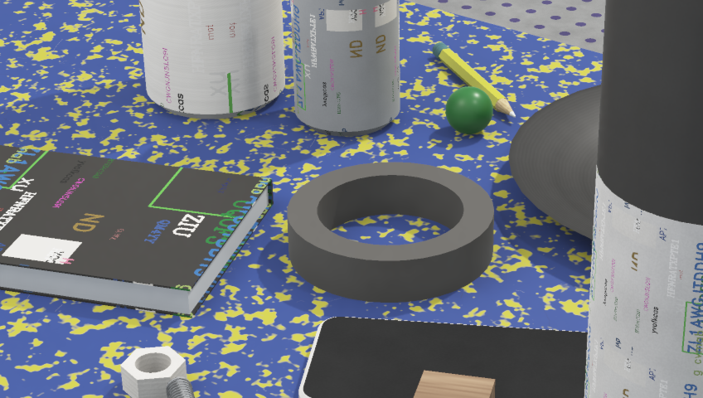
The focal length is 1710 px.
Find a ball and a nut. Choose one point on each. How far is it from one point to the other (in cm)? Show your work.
Ball: pixel (468, 110), depth ≈ 99.6 cm
Nut: pixel (151, 371), depth ≈ 79.3 cm
Offset across the image ≈ 20.8 cm
Depth offset = 99.6 - 79.3 = 20.3 cm
Straight-line distance = √(offset across the image² + depth offset²) = √(20.8² + 20.3²) = 29.1 cm
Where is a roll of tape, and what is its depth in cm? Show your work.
Position in the image: (397, 263)
Edge pixels: (288, 232), (493, 232)
Apparent size = 493 - 288 = 205 px
Real size ≈ 10.5 cm
Distance from the camera = focal length × real size / apparent size = 1710 × 10.5 / 205 = 87.6 cm
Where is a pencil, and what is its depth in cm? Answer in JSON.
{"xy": [471, 77], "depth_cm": 106.6}
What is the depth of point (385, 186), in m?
0.921
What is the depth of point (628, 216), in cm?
61.2
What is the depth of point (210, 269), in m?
0.863
